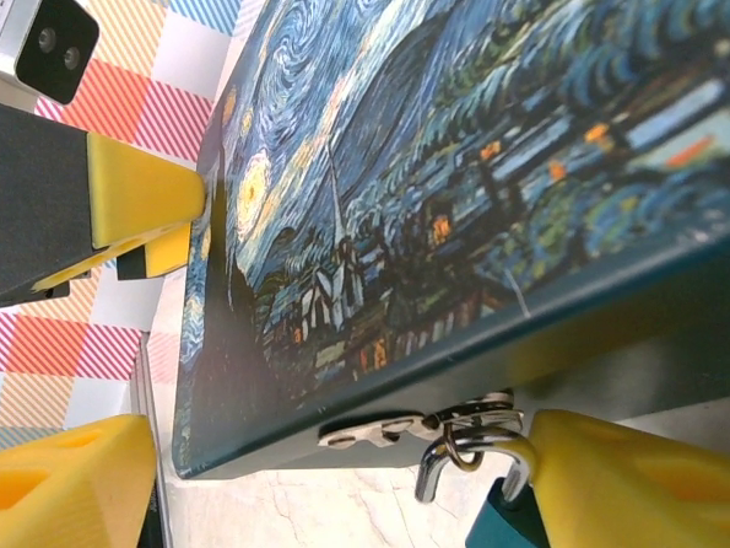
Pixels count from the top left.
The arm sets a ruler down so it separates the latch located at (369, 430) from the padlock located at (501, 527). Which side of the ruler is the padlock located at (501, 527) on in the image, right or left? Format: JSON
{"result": "right"}
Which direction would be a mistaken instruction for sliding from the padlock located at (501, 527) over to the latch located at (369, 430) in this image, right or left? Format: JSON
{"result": "right"}
